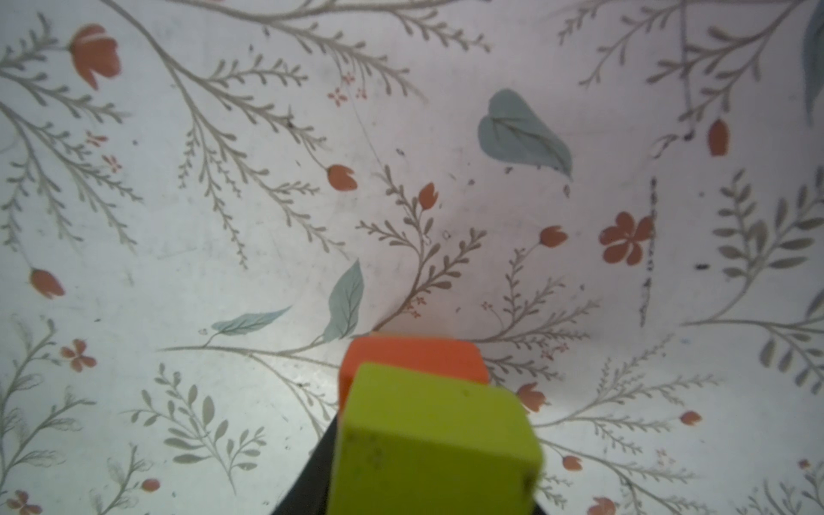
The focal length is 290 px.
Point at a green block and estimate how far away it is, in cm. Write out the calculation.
Location: (439, 449)
Opposite edges: (336, 437), (541, 462)
Span in the image = sqrt((541 - 336)**2 + (462 - 437)**2) = 207 px
Physical span ~ 2.9 cm
Distance from the camera = focal length * physical span / span in the image = 290 * 2.9 / 207 = 4.1 cm
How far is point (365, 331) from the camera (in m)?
0.101
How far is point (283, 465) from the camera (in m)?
0.113
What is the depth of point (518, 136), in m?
0.088
